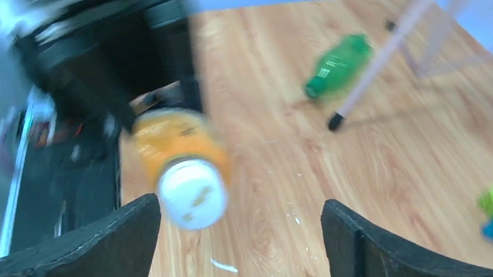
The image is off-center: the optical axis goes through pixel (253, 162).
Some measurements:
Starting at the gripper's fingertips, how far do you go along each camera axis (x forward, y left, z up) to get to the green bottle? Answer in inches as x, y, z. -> (14.9, -5.8, 7.0)
